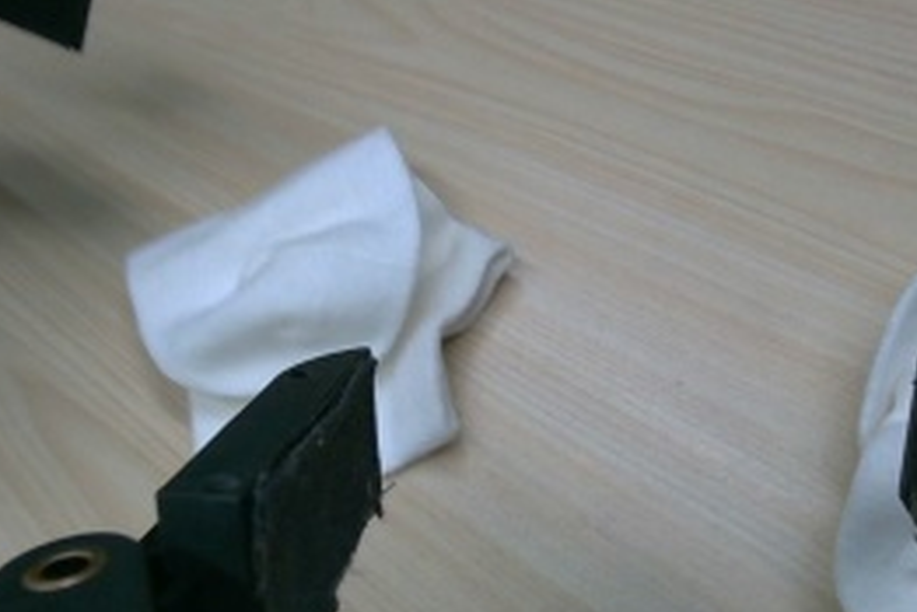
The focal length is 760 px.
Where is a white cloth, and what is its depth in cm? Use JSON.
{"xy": [341, 267], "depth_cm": 18.3}
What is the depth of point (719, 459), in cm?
17.0
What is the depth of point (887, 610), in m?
0.135
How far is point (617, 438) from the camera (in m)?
0.177
